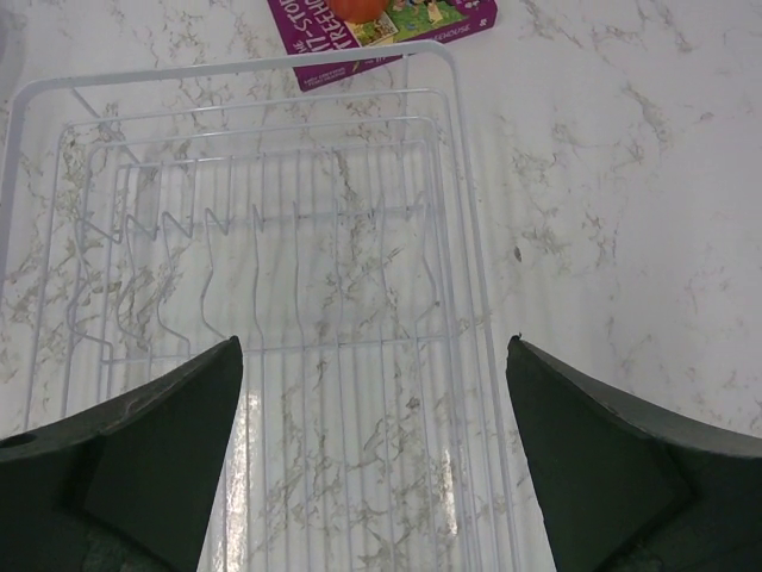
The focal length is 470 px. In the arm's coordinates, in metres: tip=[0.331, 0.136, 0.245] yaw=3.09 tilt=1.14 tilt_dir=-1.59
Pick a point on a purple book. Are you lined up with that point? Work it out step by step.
Purple book: pixel (311, 29)
Spot straight below the gripper: (394, 393)
Offset right in the image ≈ -0.070 m
Offset up in the image ≈ 0.328 m
Image right, in the arm's axes = (cos(yaw), sin(yaw)) = (cos(3.09), sin(3.09)) = (-0.999, 0.052)
Image up, in the arm's axes = (-sin(yaw), cos(yaw)) = (-0.052, -0.999)
Move = offset right * image right + offset up * image up = -0.070 * (-0.999, 0.052) + 0.328 * (-0.052, -0.999) = (0.053, -0.331) m
Goal = tip + move = (0.331, 0.136) + (0.053, -0.331) = (0.384, -0.195) m
Distance to move = sqrt(0.053^2 + (-0.331)^2) = 0.335 m
Lined up (within 0.02 m)? 0.335 >= 0.02, so no
